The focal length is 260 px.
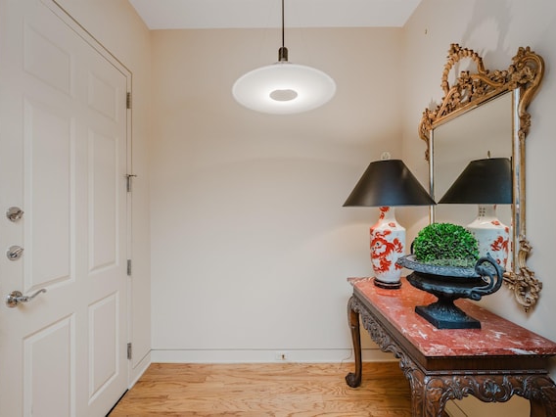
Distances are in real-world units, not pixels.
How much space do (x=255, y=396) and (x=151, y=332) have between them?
1.05 m

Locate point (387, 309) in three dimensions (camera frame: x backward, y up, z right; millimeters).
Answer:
(-1282, -499, 537)

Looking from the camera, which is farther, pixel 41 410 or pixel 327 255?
pixel 327 255

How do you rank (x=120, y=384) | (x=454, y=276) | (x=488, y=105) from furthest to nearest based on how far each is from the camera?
1. (x=120, y=384)
2. (x=488, y=105)
3. (x=454, y=276)

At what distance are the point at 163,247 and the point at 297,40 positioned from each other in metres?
2.12

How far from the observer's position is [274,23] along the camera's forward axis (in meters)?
2.16

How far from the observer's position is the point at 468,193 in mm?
1395

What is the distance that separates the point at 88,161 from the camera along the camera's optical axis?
151 centimetres

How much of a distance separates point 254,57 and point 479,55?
62.9 inches

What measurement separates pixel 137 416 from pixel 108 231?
1.19 m

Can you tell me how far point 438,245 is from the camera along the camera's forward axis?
111 cm

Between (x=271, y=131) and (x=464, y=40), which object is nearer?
(x=464, y=40)

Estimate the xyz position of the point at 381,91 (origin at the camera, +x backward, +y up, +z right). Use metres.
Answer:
(-2.24, 1.01, 0.89)

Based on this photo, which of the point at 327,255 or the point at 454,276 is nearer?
the point at 454,276

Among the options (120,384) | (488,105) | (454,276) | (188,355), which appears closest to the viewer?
(454,276)

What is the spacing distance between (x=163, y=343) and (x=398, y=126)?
9.02ft

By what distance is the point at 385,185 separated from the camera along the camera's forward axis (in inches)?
59.4

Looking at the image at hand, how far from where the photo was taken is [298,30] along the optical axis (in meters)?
2.23

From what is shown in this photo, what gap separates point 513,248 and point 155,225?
7.72 ft

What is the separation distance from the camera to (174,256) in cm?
223

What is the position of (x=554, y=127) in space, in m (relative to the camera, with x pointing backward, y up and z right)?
(-1.01, 0.31, 1.07)

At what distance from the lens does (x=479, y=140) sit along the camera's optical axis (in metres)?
1.36

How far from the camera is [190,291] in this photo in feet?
7.30
